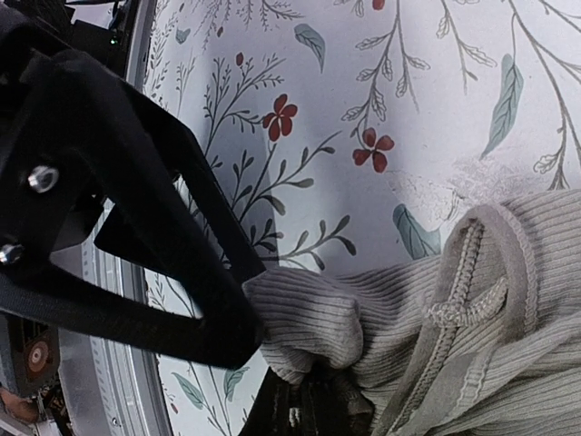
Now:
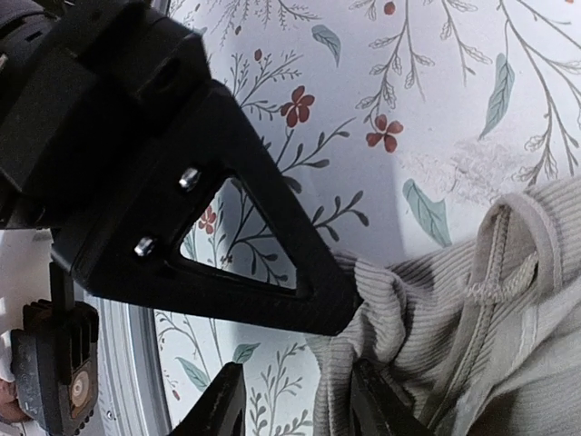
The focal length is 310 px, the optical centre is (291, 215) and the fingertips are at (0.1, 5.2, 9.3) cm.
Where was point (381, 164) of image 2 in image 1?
[370, 186]
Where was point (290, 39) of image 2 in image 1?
[272, 41]
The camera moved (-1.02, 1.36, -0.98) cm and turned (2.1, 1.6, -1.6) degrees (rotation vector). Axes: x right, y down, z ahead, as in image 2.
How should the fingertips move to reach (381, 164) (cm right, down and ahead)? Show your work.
Same point in image 1: (370, 186)
Lens distortion: small
Corrected for the turn = (370, 186) rotated by (-2.1, -1.6, 1.6) degrees = (361, 200)
Shift in y = 200 − 164 = 36 px
Pixels from centre = 200 − 215 = -15 px
Depth = (focal length × move down − pixels from centre × move ahead) ÷ shift = (310 × 1.36 − (-15) × (-0.98)) ÷ 36 = (421.6 − 14.7) ÷ 36 = 406.9 ÷ 36 = 11.3 cm
Right of the camera = (x − centre x) × depth ÷ focal length = (381 − 291) × 11.3 ÷ 310 = 3.3 cm
Down from the camera = (y − centre y) × depth ÷ focal length = (164 − 215) × 11.3 ÷ 310 = -1.9 cm
Offset = (right, down, depth) − fingertips = (3.3, -1.9, 11.3) − (0.1, 5.2, 9.3) = (3.2, -7.1, 2.0) cm
Between the fingers? no
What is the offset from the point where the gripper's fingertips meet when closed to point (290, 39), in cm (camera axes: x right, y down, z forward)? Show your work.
Same point in image 1: (272, 41)
Lens distortion: large, but it has little effect on this depth
Corrected for the turn = (272, 41) rotated by (-2.1, -1.6, 1.6) degrees = (268, 55)
Shift in x = 268 − 290 = -22 px
Pixels from centre = 268 − 291 = -23 px
Depth = (focal length × move right − pixels from centre × move ahead) ÷ shift = (310 × (-1.02) − (-23) × (-0.98)) ÷ (-22) = (-316.2 − 22.54) ÷ (-22) = -338.74 ÷ (-22) = 15.4 cm
Right of the camera ≈ -0.1 cm
Down from the camera ≈ -9.8 cm
Offset = (right, down, depth) − fingertips = (-0.1, -9.8, 15.4) − (0.1, 5.2, 9.3) = (-0.2, -15.0, 6.1) cm
Between the fingers? no
